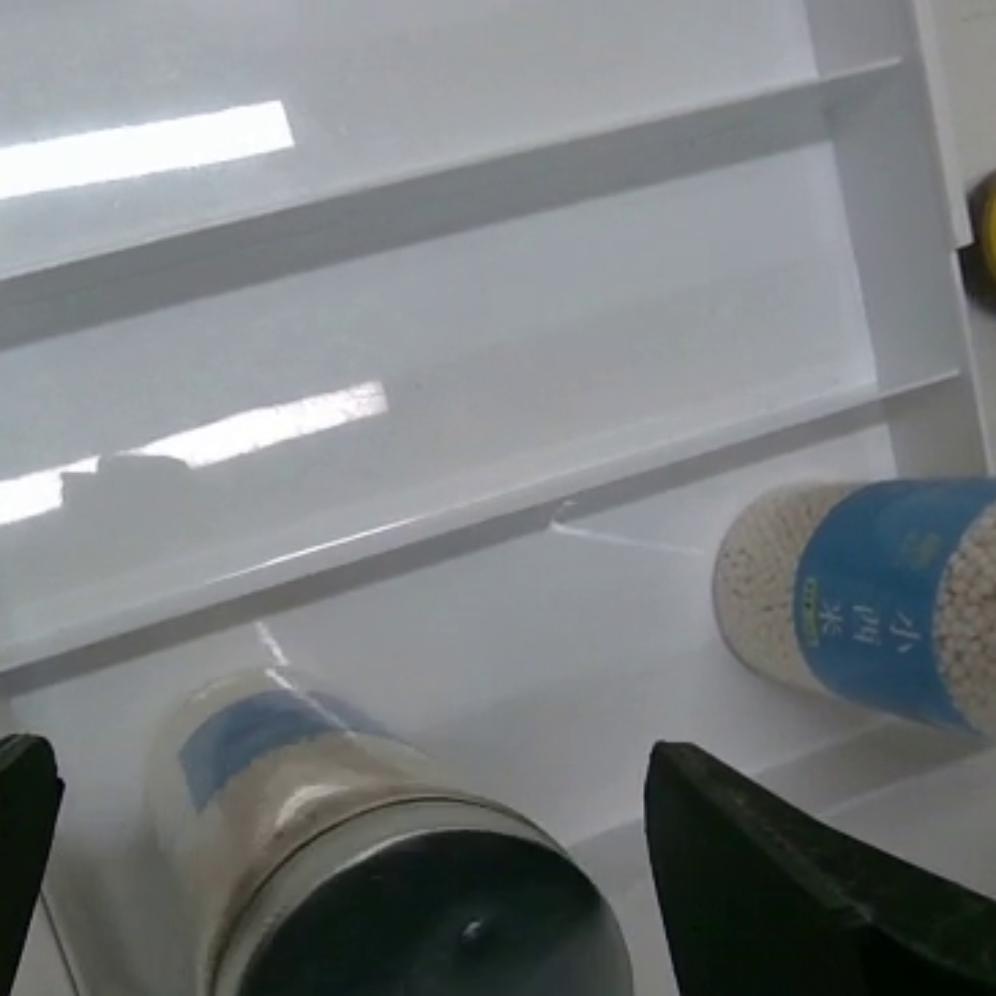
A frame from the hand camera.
does the white tray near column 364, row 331 fall within 3 inches of gripper tips
No.
